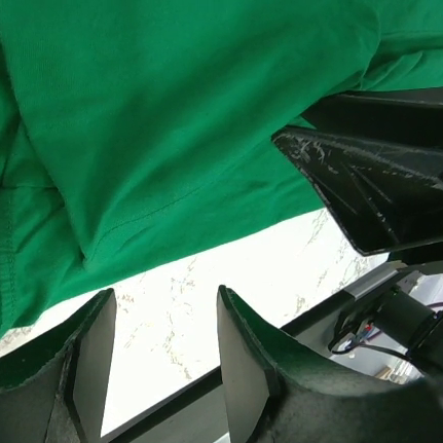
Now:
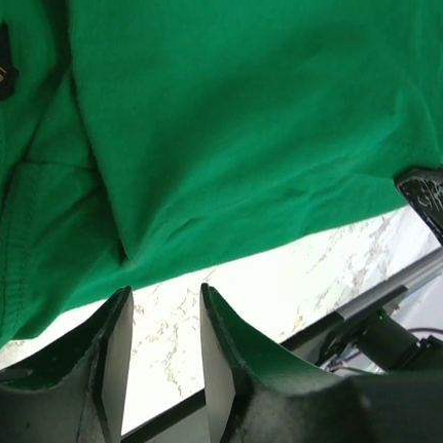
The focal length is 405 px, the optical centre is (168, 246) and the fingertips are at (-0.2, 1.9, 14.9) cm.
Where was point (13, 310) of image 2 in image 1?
[9, 302]
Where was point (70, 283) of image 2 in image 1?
[53, 279]
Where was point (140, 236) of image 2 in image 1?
[91, 238]
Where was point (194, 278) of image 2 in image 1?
[176, 267]
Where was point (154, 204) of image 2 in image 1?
[100, 209]
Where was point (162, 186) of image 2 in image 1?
[105, 194]
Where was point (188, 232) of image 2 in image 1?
[158, 228]
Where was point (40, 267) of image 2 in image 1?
[26, 268]
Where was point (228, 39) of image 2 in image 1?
[151, 70]
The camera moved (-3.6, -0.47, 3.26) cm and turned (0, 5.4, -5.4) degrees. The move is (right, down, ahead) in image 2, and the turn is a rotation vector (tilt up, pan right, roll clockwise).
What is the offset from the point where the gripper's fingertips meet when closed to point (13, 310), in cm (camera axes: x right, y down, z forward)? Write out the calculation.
In image 1: (9, 302)
Lens distortion: small
Without the rotation = (9, 302) rotated by (0, -5.4, 5.4) degrees = (-42, 287)
Shift in x = -42 − 13 = -55 px
Pixels from centre = -42 − 168 = -210 px
Depth = (focal length × move right − pixels from centre × move ahead) / shift = (405 × (-3.6) − (-210) × 3.26) / (-55) = (-1458 − (-684.6)) / (-55) = -773.4 / (-55) = 14.1 cm
Right of the camera = (x − centre x) × depth / focal length = (13 − 168) × 14.1 / 405 = -5.4 cm
Down from the camera = (y − centre y) × depth / focal length = (310 − 246) × 14.1 / 405 = 2.2 cm
Offset = (right, down, depth) − fingertips = (-5.4, 2.2, 14.1) − (-0.2, 1.9, 14.9) = (-5.2, 0.3, -0.8) cm
Would closing now pinch that exact spot? no
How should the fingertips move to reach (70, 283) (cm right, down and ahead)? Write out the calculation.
In image 1: (53, 279)
Lens distortion: small
Without the rotation = (53, 279) rotated by (0, -5.4, 5.4) degrees = (8, 267)
Shift in x = 8 − 70 = -62 px
Pixels from centre = 8 − 168 = -160 px
Depth = (focal length × move right − pixels from centre × move ahead) / shift = (405 × (-3.6) − (-160) × 3.26) / (-62) = (-1458 − (-521.6)) / (-62) = -936.4 / (-62) = 15.1 cm
Right of the camera = (x − centre x) × depth / focal length = (70 − 168) × 15.1 / 405 = -3.7 cm
Down from the camera = (y − centre y) × depth / focal length = (283 − 246) × 15.1 / 405 = 1.4 cm
Offset = (right, down, depth) − fingertips = (-3.7, 1.4, 15.1) − (-0.2, 1.9, 14.9) = (-3.5, -0.5, 0.2) cm
Would closing now pinch that exact spot? maybe
